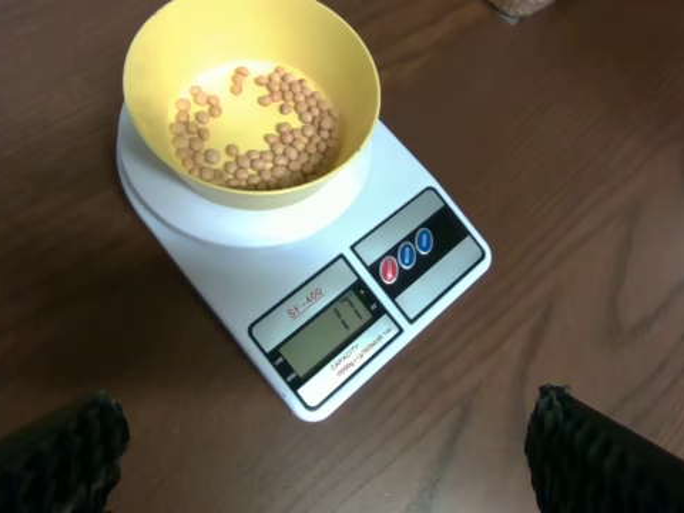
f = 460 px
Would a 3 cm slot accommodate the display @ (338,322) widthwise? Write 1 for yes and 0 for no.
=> 1
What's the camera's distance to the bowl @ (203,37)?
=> I'd say 24.2 cm.
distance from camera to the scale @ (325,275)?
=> Approximately 25.5 cm.
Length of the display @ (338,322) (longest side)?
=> I'd guess 5.1 cm.
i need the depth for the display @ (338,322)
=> I'd estimate 25.1 cm.
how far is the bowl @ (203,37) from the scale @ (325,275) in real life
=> I get 14.2 cm.
